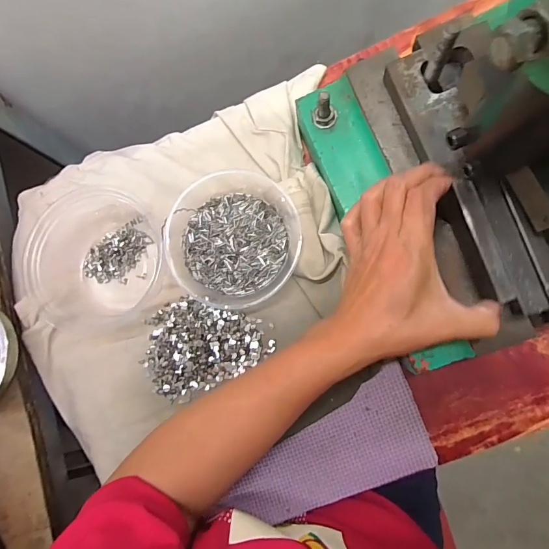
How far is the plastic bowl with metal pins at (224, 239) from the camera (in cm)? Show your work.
Edges: (232, 170), (232, 310)
Actual size ≈ 13.4 cm
Size in pixels = 310 − 170 = 140 px
Focal length ≈ 380 px
Depth = focal length × actual size / size in pixels = 380 × 13.4 / 140 = 36.4 cm
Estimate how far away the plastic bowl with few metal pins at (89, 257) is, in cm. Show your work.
Edges: (22, 257), (162, 257)
Actual size ≈ 14.0 cm
Size in pixels = 162 − 22 = 140 px
Depth = focal length × actual size / size in pixels = 380 × 14.0 / 140 = 38.0 cm
